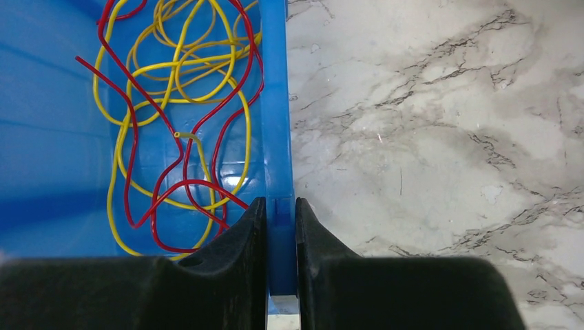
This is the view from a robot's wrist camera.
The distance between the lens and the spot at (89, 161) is 20.4 cm.
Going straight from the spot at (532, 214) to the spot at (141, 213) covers 29.5 cm.
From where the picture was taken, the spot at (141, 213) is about 22.4 cm away.
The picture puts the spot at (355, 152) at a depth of 22.5 cm.
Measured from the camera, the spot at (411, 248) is 22.5 cm away.
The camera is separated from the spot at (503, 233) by 22.4 cm.
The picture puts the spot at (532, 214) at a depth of 22.3 cm.
